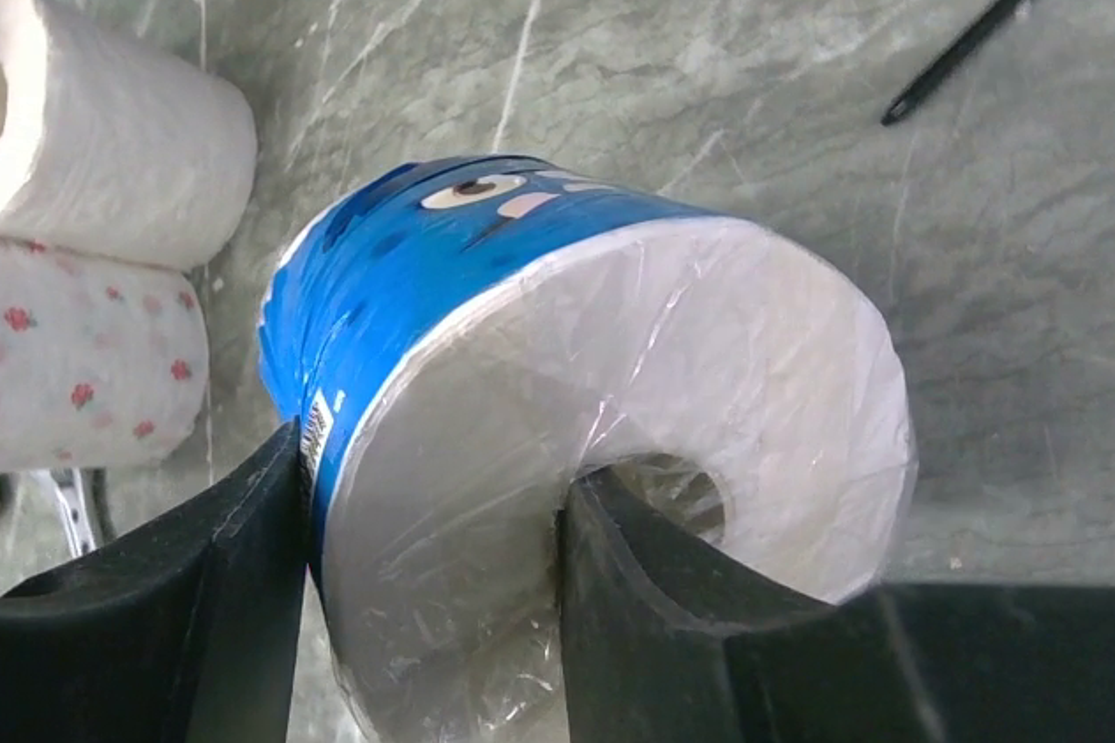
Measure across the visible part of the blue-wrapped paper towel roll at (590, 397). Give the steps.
Physical span ≈ 8.8 cm
Opposite edges: (314, 526), (843, 279)
Span in pixels = √((843 - 314)² + (526 - 279)²) = 584 px
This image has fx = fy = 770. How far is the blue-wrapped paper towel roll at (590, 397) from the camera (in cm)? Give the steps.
Depth = focal length · physical span / span in pixels = 770 · 8.8 / 584 = 11.6 cm
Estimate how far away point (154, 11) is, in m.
0.426
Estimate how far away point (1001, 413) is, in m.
0.201
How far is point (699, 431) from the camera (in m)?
0.120
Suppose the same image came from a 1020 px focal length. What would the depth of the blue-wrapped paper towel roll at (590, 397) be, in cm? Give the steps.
Depth = focal length · physical span / span in pixels = 1020 · 8.8 / 584 = 15.4 cm
